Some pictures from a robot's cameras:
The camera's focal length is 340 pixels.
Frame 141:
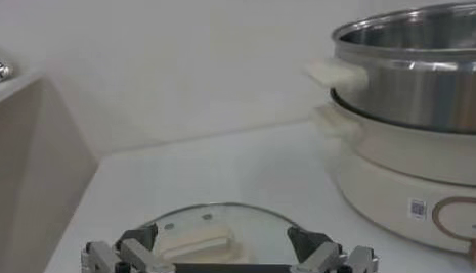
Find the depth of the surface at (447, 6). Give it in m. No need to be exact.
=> 0.50 meters
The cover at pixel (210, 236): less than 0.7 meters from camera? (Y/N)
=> Y
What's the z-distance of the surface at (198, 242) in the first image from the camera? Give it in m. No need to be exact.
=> 0.35 meters
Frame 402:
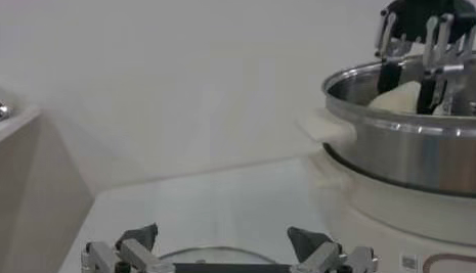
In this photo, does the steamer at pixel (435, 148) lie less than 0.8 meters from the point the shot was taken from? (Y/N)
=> Y
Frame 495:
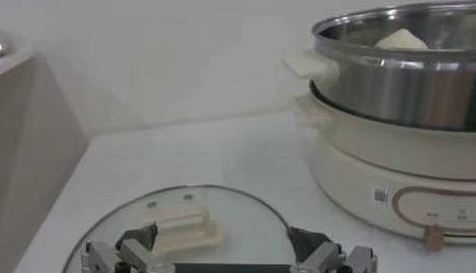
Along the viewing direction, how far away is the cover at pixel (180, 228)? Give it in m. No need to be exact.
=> 0.38 meters
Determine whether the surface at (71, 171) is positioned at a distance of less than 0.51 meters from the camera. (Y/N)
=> N
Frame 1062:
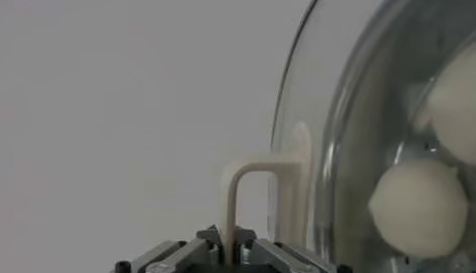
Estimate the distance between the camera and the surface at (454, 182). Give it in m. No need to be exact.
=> 0.26 meters
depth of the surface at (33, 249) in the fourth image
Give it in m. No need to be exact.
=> 0.43 meters
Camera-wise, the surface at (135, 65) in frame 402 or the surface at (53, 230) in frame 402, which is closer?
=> the surface at (135, 65) in frame 402
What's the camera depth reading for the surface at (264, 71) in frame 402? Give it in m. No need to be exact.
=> 0.66 meters
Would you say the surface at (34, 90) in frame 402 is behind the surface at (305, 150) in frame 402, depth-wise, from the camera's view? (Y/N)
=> N
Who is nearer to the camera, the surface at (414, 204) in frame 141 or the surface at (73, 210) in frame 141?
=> the surface at (414, 204) in frame 141
